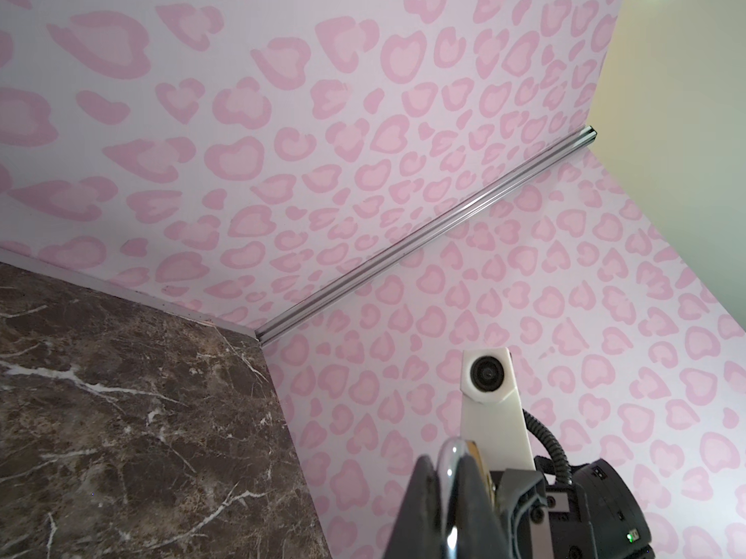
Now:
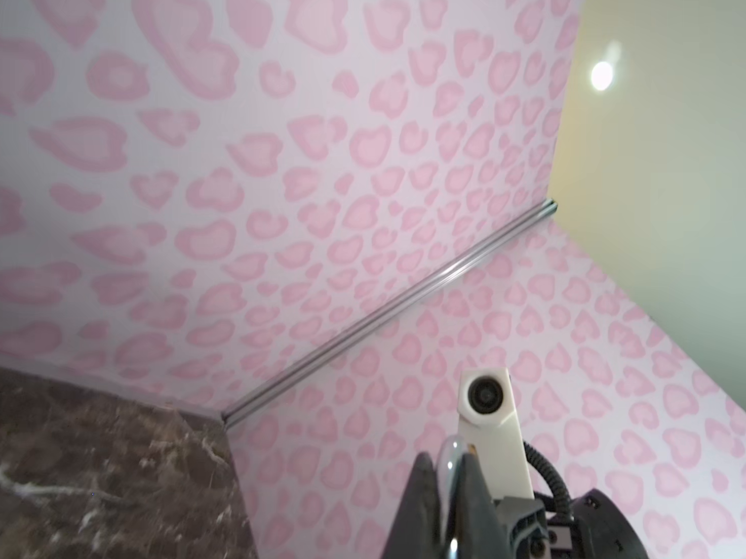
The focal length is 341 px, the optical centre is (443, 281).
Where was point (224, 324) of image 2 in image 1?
[255, 246]
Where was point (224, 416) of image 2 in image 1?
[258, 333]
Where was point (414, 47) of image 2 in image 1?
out of view
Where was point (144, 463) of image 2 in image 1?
[193, 371]
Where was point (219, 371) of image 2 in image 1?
[252, 292]
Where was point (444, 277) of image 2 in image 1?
[471, 209]
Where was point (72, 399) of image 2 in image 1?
[123, 311]
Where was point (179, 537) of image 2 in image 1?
[229, 436]
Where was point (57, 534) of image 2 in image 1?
[128, 427]
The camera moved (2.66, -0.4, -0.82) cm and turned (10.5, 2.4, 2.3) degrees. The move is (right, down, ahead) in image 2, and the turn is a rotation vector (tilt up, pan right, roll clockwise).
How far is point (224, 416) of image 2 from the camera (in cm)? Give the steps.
Match in image 1: (258, 333)
Lens distortion: small, but non-square pixels can throw off triangulation
Estimated depth ≈ 75.4 cm
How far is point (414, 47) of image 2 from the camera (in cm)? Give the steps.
Match in image 1: out of view, so can't triangulate
Estimated depth ≈ 46.8 cm
